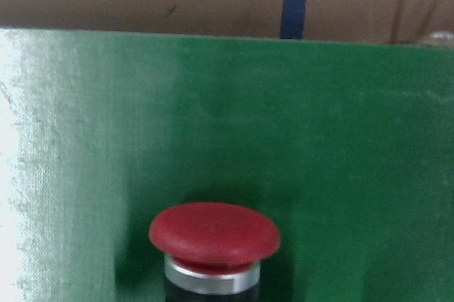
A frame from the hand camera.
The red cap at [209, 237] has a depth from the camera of 13.5 centimeters.
